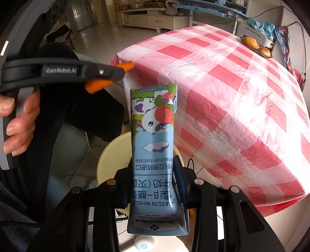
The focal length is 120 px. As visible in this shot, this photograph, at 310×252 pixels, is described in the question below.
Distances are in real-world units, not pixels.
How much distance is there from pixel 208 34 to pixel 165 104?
38.1 centimetres

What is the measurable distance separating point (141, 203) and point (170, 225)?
2.6 centimetres

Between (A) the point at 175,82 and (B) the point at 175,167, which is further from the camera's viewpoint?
(A) the point at 175,82

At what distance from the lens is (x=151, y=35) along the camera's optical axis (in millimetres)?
1316

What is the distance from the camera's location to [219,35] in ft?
0.951

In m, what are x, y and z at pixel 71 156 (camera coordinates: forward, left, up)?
(0.361, 0.312, -0.109)

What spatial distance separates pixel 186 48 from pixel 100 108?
24.7 cm

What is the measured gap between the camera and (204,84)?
0.485 ft

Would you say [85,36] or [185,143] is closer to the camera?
[185,143]

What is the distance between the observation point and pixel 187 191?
2.67 inches

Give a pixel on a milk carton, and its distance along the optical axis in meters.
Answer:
(153, 147), 0.082 meters

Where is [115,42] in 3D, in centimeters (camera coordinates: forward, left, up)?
(133.6, 54.9, 118.2)

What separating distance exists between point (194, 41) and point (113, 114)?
1.003 ft

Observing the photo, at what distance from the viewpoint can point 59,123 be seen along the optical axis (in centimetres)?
17.1

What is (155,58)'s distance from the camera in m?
0.185

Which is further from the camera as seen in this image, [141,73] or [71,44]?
[71,44]

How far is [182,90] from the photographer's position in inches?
6.10

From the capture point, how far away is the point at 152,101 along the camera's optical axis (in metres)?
0.090
